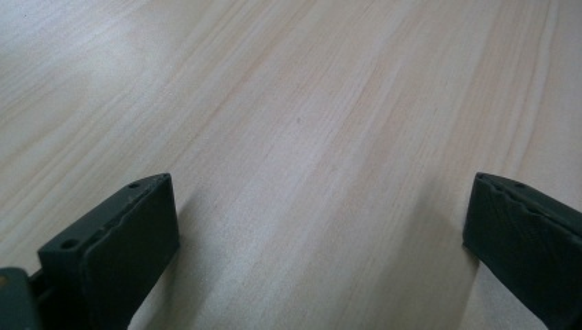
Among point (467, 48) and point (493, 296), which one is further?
point (467, 48)

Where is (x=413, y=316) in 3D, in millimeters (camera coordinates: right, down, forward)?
(37, 45, 89)

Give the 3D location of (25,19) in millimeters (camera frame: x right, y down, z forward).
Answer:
(-130, -71, 145)

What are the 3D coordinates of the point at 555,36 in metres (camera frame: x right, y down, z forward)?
(0.127, -0.062, 0.143)

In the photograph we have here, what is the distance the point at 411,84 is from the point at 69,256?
0.425 feet

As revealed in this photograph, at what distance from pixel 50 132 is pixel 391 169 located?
134 mm

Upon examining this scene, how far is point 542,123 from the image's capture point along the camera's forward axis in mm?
120

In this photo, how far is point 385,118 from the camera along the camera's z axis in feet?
0.396

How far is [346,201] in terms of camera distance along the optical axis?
105mm

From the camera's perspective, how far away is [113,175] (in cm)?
10.9

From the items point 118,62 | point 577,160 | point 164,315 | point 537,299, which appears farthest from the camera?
point 118,62

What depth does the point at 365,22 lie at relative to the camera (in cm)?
14.6

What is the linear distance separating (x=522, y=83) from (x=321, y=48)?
89mm

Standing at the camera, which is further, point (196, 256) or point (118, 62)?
point (118, 62)

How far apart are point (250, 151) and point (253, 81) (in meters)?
0.035

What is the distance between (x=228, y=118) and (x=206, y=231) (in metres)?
0.046

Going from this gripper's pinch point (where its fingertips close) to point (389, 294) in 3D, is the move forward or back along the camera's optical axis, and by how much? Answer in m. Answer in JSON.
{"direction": "back", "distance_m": 0.022}

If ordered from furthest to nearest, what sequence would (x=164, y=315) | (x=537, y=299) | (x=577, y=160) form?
(x=577, y=160) > (x=164, y=315) > (x=537, y=299)

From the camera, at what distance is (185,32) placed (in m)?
0.142

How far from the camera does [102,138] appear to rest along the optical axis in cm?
11.6

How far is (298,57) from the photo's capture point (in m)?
0.136

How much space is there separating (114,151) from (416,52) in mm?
136

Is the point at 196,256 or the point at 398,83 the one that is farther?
the point at 398,83

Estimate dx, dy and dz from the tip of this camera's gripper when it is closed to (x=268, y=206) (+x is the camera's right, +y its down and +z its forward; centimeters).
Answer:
(-1.8, 0.7, -0.9)

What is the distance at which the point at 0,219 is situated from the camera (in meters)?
0.101

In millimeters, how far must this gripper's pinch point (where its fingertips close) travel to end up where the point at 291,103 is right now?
36

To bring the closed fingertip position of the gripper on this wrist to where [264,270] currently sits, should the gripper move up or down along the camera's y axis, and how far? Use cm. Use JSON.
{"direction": "down", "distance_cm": 2.6}
